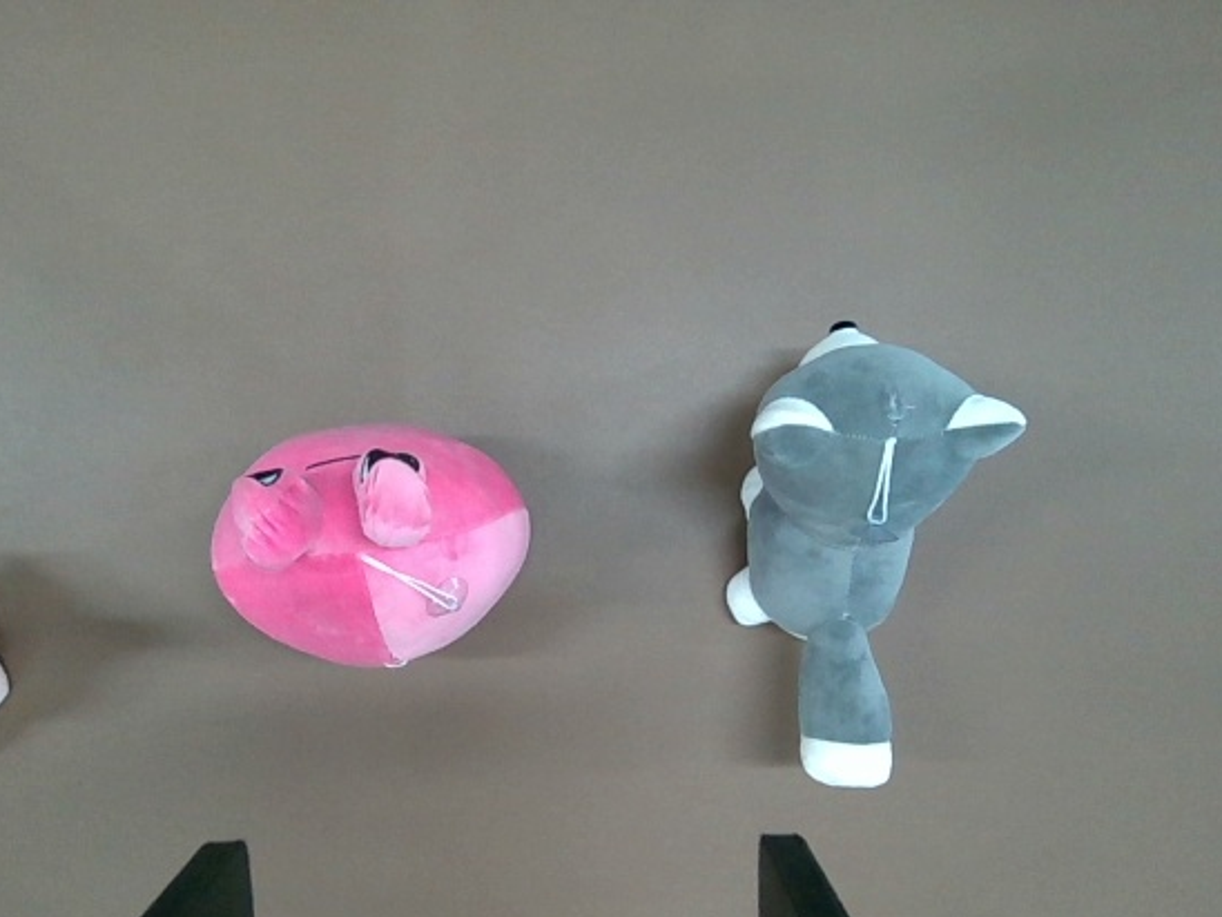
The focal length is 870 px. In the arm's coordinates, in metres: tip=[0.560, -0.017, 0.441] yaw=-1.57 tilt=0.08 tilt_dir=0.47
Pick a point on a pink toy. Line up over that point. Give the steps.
Pink toy: at (366, 541)
Going straight down, the gripper lands at: (564, 592)
Offset right in the image ~ -0.099 m
Offset up in the image ~ 0.046 m
Image right, in the arm's axes = (cos(yaw), sin(yaw)) = (cos(-1.57), sin(-1.57)) = (0.001, -1.000)
Image up, in the arm's axes = (-sin(yaw), cos(yaw)) = (1.000, 0.001)
Move = offset right * image right + offset up * image up = -0.099 * (0.001, -1.000) + 0.046 * (1.000, 0.001) = (0.046, 0.099) m
New position = tip + move = (0.560, -0.017) + (0.046, 0.099) = (0.606, 0.082) m
Distance to move = sqrt(0.046**2 + 0.099**2) = 0.109 m
Lined up to begin with (within 0.02 m)? 0.109 >= 0.02, so no
